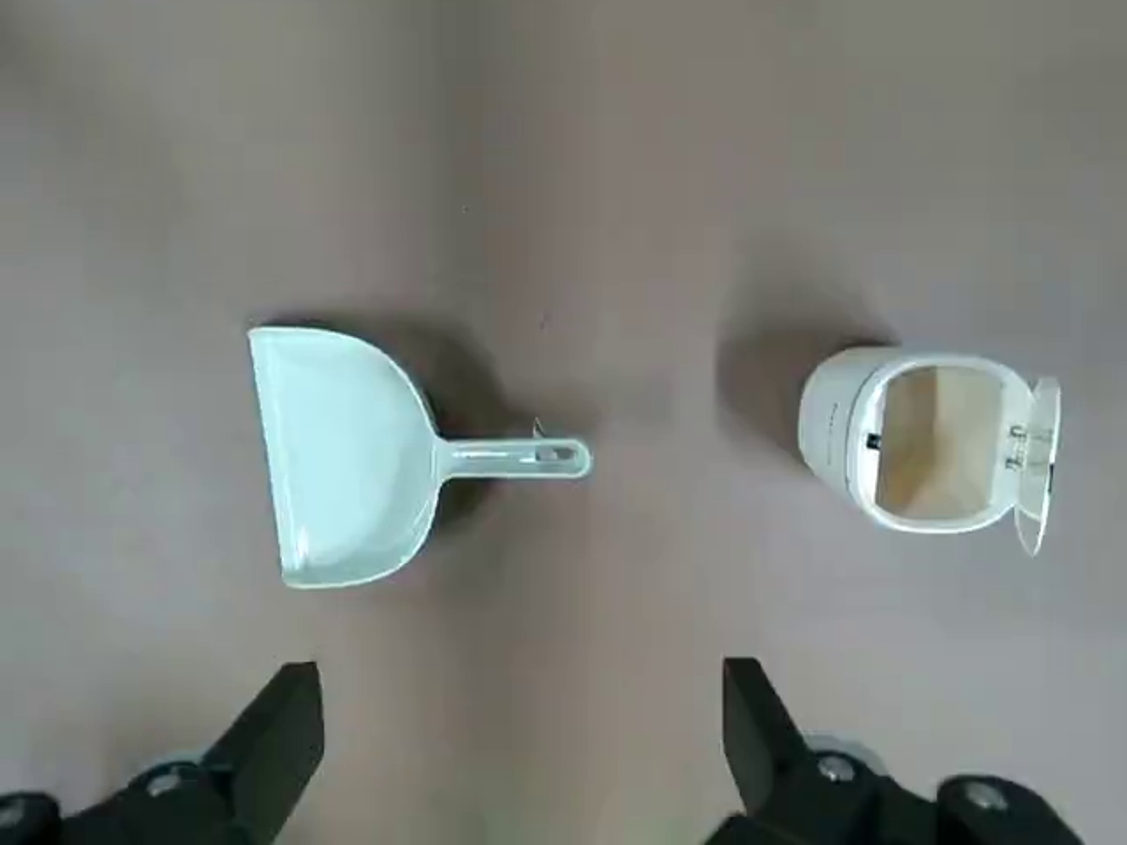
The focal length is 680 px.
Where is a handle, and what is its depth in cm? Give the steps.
Position in the image: (537, 456)
Edge pixels: (446, 458), (590, 458)
Size in pixels = 590 − 446 = 144 px
Physical size ≈ 12.1 cm
Distance = focal length × physical size / size in pixels = 680 × 12.1 / 144 = 57.1 cm
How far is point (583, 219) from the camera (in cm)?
58.1
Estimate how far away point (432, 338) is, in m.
0.598
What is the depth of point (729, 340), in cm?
59.9
